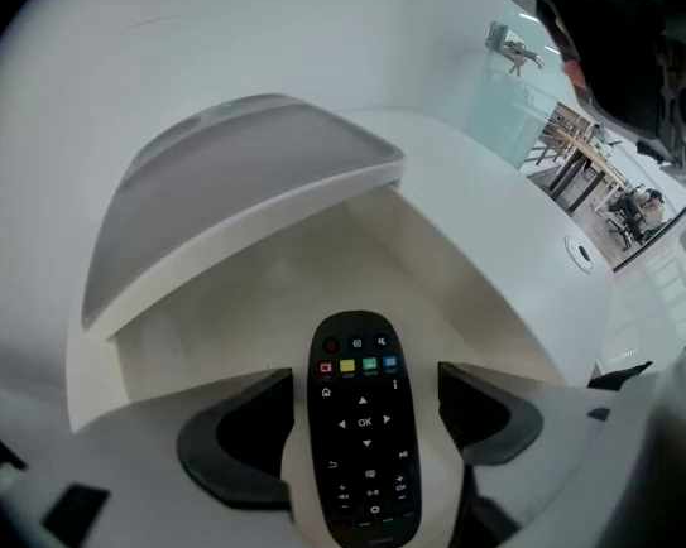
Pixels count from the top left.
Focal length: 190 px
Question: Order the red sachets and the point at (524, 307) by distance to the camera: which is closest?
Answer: I can't find the red sachets in this picture.

